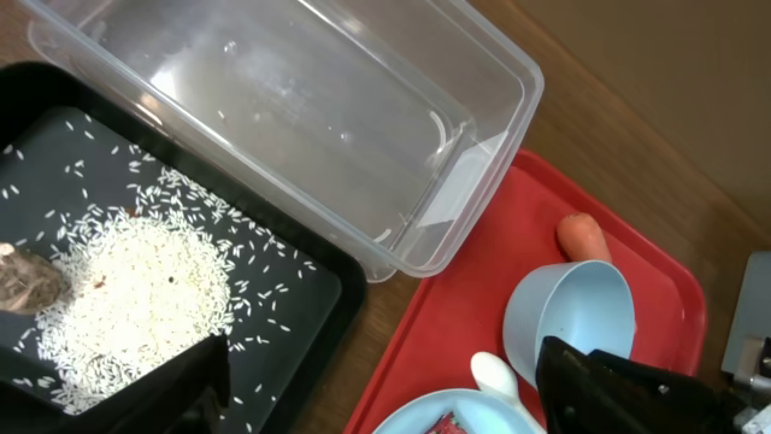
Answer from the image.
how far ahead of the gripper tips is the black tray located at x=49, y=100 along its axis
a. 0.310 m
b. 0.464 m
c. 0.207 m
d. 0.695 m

c

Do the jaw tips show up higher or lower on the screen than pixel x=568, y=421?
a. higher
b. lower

a

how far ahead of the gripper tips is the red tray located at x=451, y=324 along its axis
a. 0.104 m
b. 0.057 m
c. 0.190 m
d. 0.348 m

c

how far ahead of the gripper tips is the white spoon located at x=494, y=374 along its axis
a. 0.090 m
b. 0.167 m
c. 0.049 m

b

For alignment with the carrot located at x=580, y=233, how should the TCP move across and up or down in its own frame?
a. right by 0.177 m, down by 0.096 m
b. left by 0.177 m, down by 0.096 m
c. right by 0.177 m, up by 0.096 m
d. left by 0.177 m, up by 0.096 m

a

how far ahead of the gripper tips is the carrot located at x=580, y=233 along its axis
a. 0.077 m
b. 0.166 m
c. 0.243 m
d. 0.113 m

c

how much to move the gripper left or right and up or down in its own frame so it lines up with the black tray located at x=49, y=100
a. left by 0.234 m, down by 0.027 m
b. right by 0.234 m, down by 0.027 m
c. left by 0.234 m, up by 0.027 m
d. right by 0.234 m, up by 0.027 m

c

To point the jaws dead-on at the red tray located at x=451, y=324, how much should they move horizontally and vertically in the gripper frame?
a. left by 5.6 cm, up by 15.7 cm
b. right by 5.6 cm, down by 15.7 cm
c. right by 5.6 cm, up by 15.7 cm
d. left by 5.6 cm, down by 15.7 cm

b

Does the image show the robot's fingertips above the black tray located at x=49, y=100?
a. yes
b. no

b

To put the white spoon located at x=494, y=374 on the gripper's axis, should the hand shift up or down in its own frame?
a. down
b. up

a

